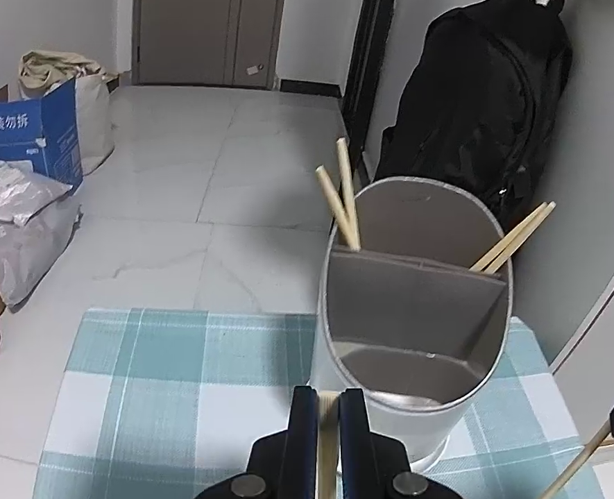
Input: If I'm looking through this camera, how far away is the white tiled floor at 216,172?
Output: Estimated at 148.5 cm.
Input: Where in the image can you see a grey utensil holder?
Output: 417,325
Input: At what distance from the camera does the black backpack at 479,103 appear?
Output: Estimated at 40.6 cm.
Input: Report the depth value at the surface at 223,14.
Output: 210.9 cm from the camera.
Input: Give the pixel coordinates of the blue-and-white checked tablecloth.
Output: 160,380
